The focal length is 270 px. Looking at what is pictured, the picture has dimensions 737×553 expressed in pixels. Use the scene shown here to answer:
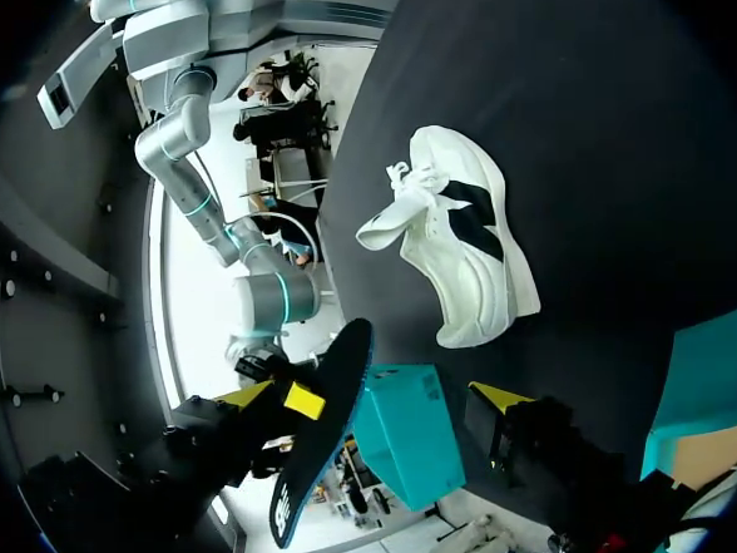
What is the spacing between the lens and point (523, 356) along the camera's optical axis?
0.286 m

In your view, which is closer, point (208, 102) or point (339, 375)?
point (339, 375)

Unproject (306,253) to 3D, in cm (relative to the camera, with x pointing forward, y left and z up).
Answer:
(248.3, 59.2, 21.8)

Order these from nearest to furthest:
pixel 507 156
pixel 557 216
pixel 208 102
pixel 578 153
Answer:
pixel 578 153, pixel 557 216, pixel 507 156, pixel 208 102

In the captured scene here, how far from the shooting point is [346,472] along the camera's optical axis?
2399 millimetres

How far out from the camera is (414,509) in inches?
14.66

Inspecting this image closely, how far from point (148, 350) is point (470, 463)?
3.234 m

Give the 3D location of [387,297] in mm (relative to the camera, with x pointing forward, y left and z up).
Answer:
(640, -47, -52)

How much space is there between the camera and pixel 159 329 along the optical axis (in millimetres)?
2326

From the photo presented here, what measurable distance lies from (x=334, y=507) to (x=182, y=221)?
4400mm

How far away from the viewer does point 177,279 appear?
281.8 cm

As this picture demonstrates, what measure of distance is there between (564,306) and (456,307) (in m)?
0.124

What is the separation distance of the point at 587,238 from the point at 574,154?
3.27 inches

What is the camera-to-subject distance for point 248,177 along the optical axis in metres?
3.360

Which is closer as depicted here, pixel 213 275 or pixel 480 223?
pixel 480 223

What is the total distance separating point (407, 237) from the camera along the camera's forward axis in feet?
0.980

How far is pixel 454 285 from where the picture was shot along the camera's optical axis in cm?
27.8

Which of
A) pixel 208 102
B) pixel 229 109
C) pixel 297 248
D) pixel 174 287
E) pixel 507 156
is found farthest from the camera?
pixel 229 109

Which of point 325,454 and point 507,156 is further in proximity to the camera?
point 507,156

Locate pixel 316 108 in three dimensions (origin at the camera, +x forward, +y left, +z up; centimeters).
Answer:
(301.4, 70.5, 227.3)

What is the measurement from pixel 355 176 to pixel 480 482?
790 mm

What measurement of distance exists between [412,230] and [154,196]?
3.936 meters

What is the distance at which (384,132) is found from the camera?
1.629 feet
